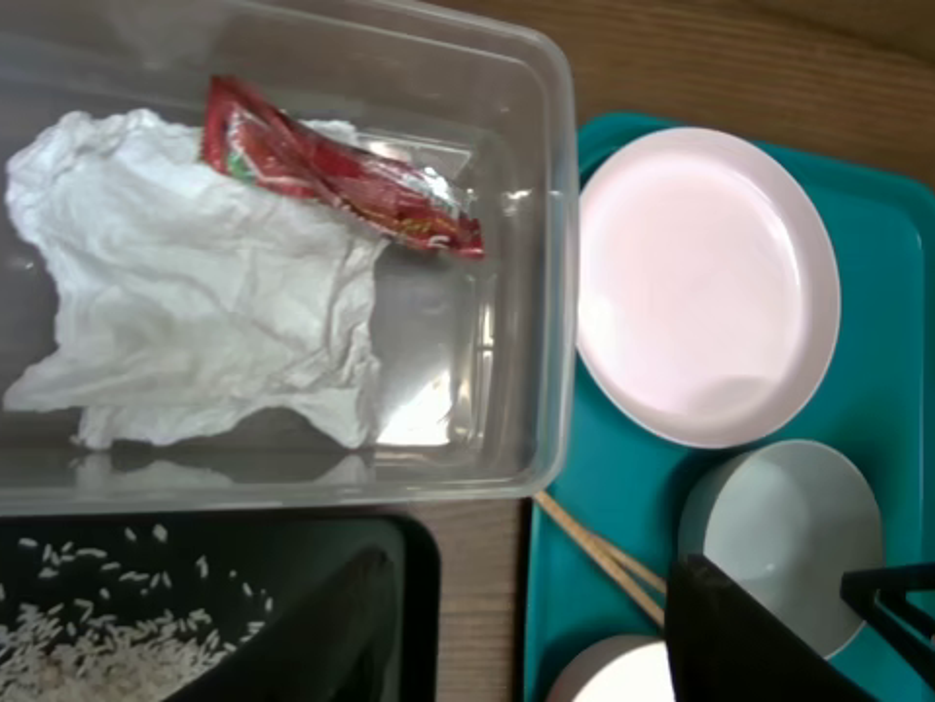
Operator: The teal serving tray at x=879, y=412 - right of the hand or not? Yes or no?
Robot: Yes.
Operator: Tell me how far the end effector's fingertips are from the white bowl at x=708, y=254. [cm] Answer in a sentence.
Robot: The white bowl at x=708, y=254 lies roughly 32.5 centimeters from the fingertips.
Operator: In the direction the gripper is pointing, how far off is the teal serving tray? [cm] Answer in a sentence.
Robot: Only counting the approach direction, the teal serving tray is forward of the fingertip plane by 29.5 centimeters.
